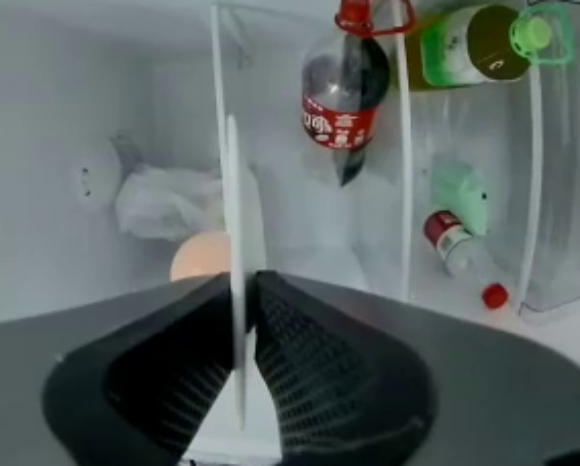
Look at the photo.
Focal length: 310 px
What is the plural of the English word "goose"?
Geese
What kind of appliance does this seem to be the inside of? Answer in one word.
Refrigerator
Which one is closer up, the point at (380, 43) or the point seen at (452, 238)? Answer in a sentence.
I'd say the point at (380, 43).
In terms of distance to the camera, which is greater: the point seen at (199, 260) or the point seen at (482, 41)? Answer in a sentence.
The point seen at (482, 41) is farther.
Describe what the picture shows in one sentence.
A dark gripper reaches into a white fridge-like compartment with a thin white panel between its fingers, and several bottles stand or lie on the right.
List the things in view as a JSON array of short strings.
["dark gripper fingers", "thin white panel", "bottle of dark drink with red cap and red label", "bottle of yellow-green drink with green cap", "small bottle with red cap", "light green object", "white plastic bag", "round peach-coloured object"]
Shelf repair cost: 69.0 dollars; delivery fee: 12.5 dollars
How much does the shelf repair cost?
69.0 dollars
